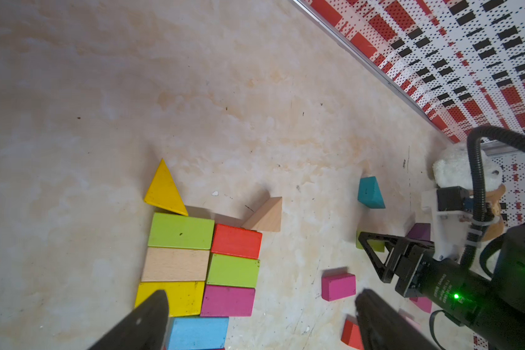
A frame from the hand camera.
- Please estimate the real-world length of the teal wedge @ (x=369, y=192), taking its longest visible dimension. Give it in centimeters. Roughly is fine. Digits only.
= 6
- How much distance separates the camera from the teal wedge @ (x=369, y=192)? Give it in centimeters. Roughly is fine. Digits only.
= 36
